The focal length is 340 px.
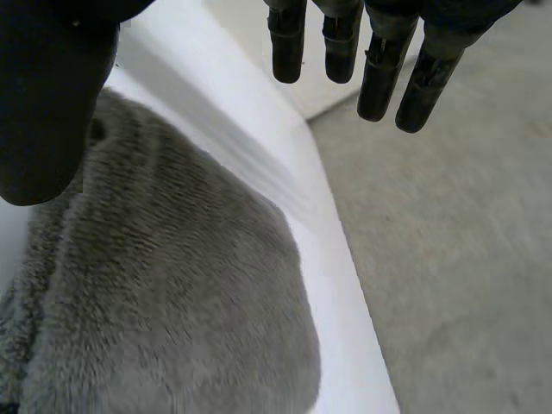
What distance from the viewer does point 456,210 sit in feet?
2.089

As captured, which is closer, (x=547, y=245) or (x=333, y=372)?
(x=333, y=372)

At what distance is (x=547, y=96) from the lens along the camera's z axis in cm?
62.5

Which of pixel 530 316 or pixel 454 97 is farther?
pixel 454 97

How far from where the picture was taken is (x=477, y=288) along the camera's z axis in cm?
56.9

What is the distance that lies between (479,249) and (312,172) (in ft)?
1.143

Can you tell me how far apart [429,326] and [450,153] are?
1.120ft

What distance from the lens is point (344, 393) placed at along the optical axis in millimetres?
401

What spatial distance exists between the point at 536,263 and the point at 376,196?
0.303m

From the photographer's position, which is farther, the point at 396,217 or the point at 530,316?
the point at 396,217

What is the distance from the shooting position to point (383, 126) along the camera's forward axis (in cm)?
80.1

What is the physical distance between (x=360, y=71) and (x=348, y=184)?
0.279m

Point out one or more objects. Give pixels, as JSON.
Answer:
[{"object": "towel", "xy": [173, 302]}]

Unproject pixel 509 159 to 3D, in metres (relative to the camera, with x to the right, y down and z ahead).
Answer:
(0.435, -0.083, 0.620)

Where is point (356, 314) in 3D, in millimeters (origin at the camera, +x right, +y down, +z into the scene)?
(144, 189, 582)

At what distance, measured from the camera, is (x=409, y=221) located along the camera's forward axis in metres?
0.679

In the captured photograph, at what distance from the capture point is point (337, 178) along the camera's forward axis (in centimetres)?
81.6

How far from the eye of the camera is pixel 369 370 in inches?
20.39
